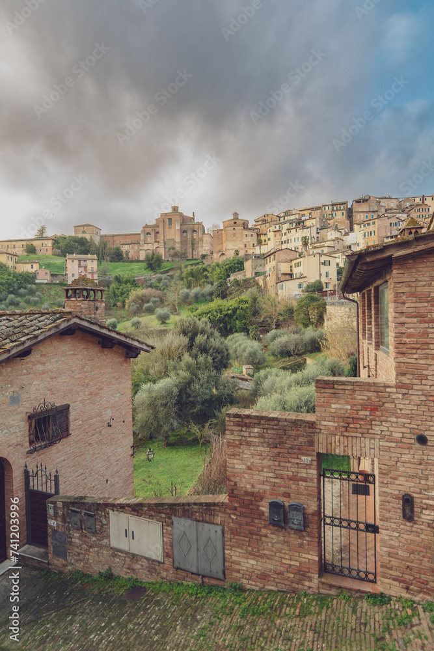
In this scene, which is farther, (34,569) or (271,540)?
(34,569)

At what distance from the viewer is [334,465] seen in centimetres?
1322

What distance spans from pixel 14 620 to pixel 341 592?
5.30 m

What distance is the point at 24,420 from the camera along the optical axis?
23.4ft

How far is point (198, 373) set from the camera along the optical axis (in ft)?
66.9

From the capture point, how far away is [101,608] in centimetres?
536

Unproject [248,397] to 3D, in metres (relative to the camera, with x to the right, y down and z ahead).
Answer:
(2.08, 4.79, 21.88)

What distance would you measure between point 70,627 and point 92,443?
439cm

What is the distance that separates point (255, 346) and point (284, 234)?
5209cm

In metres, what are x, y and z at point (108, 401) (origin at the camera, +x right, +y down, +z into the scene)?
(-3.20, 2.25, 9.66)

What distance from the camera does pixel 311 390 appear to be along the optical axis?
1608 cm

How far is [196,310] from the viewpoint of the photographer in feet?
168

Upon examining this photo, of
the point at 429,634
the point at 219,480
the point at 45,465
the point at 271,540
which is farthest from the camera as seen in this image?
the point at 219,480

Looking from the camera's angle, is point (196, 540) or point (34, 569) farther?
point (34, 569)

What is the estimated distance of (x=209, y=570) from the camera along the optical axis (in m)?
5.29

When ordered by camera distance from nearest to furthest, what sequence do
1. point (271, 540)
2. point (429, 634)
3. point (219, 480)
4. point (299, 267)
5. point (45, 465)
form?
point (429, 634)
point (271, 540)
point (45, 465)
point (219, 480)
point (299, 267)

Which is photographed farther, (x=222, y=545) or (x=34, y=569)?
(x=34, y=569)

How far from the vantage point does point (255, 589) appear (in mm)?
5066

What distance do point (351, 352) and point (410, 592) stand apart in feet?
72.8

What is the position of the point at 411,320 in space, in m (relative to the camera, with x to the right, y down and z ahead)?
(2.55, -0.06, 4.30)

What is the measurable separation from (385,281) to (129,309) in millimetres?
53267

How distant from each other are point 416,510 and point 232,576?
9.76 ft

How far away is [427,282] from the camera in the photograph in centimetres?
425
